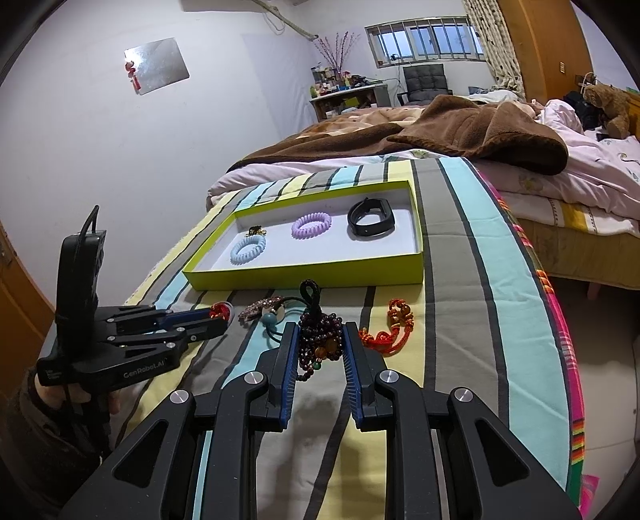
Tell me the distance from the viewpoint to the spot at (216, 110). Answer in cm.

About 136.5 cm.

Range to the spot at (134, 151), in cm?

About 98.8 cm.

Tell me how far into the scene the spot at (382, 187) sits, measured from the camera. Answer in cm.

About 30.1 cm.

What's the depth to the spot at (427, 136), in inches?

About 22.4 in.

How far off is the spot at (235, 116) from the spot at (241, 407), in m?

About 1.962 m.

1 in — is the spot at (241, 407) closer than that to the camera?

No.

